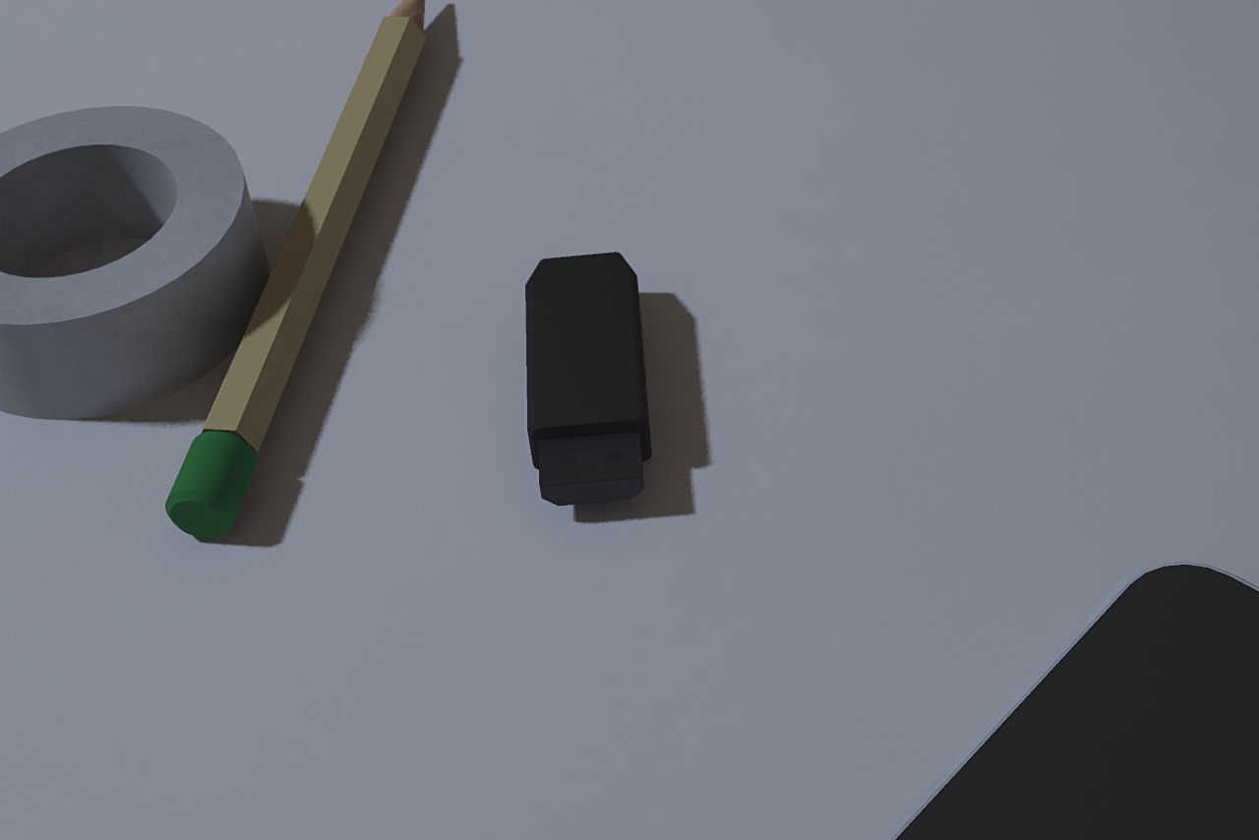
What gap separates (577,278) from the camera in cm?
29.4

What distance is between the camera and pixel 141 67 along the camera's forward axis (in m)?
0.361

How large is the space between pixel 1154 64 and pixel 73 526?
19.2 cm

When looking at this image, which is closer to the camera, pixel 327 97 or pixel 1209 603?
pixel 1209 603

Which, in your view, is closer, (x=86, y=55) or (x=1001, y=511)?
(x=1001, y=511)

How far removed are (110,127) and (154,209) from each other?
1.4 cm

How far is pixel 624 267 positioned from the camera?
29.6 centimetres

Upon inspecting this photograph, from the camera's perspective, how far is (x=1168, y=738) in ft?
0.753

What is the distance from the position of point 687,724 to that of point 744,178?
0.109 meters

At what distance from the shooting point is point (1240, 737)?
229mm

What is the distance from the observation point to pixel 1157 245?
30.3 centimetres

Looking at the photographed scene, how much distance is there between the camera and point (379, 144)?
32.9 centimetres

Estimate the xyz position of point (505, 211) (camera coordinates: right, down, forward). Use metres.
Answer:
(-0.020, -0.034, 0.322)

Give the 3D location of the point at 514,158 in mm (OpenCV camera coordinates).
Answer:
(-19, -44, 332)

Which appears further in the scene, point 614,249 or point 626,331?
point 614,249

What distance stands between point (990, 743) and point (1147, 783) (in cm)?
1.8

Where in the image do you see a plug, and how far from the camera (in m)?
(586, 379), 0.279 m

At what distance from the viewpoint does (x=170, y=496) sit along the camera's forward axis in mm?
271
